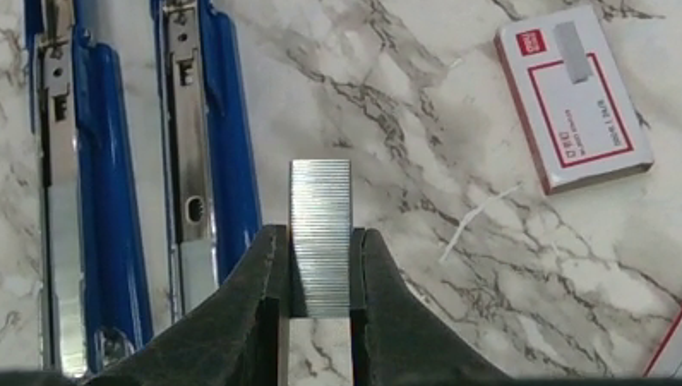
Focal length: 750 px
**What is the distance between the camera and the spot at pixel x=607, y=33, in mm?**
Looks like 294 mm.

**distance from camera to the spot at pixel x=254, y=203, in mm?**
Around 284 mm.

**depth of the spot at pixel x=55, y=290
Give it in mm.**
Maybe 258 mm.

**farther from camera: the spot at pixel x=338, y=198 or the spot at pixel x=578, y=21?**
The spot at pixel x=578, y=21 is farther.

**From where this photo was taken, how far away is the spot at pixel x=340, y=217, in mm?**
The camera is 154 mm from the spot at pixel x=340, y=217.

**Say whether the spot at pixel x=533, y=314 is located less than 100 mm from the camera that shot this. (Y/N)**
N.

